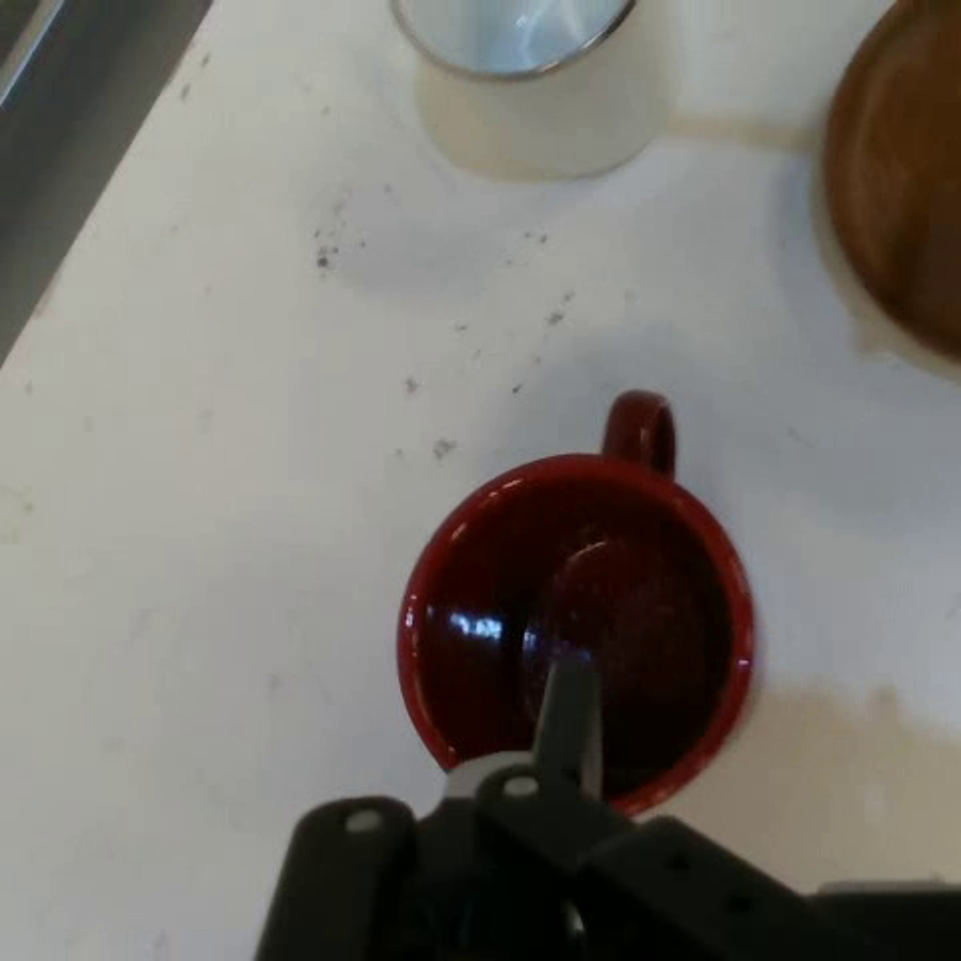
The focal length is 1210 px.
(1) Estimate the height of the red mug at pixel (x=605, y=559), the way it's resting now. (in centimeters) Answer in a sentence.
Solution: It's 9.0 cm tall.
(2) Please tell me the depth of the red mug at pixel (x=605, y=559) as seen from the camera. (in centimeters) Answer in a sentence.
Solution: It's roughly 41.8 cm from the lens.
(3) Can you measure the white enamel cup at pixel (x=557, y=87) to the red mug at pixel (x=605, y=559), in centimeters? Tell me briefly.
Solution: Somewhere around 15.7 cm.
